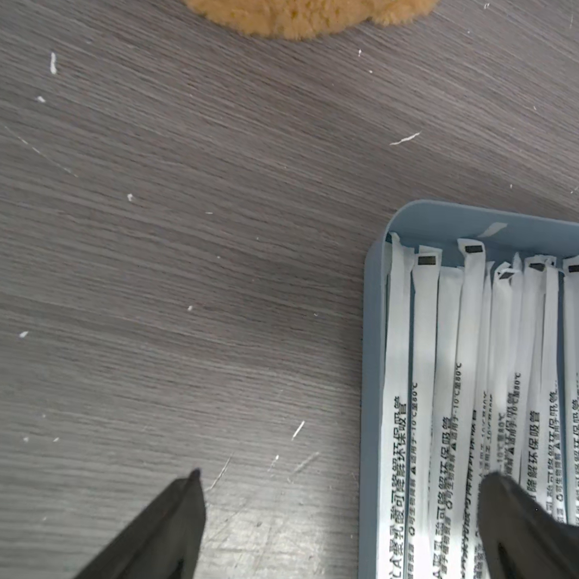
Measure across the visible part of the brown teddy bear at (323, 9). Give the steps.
Real span ≈ 13.4 cm
Edge pixels: (192, 9), (430, 9)
Apparent span = 430 − 192 = 238 px
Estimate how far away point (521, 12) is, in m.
0.276
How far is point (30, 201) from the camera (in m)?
0.165
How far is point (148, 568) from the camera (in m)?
0.072
